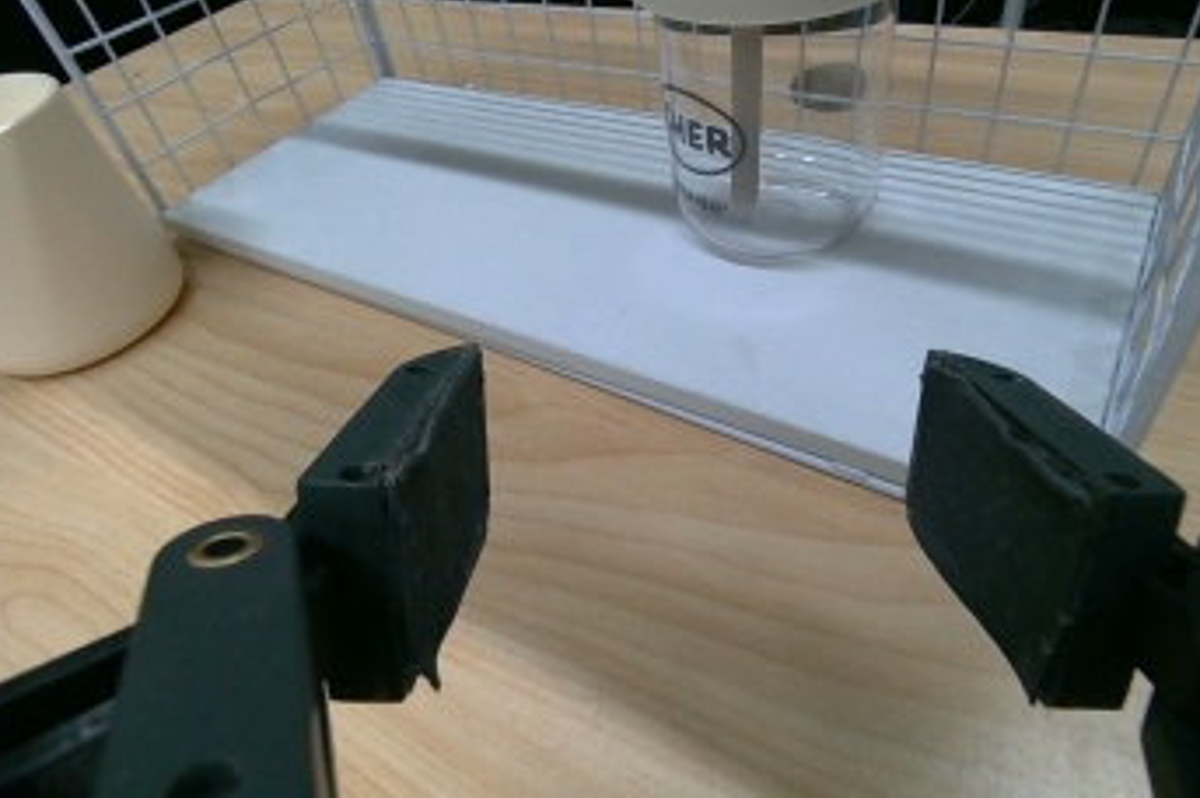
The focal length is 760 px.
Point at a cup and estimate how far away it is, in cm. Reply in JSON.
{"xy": [40, 264], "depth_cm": 27.4}
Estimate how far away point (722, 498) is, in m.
0.217
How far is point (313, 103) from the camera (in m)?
0.464
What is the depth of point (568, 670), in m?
0.187
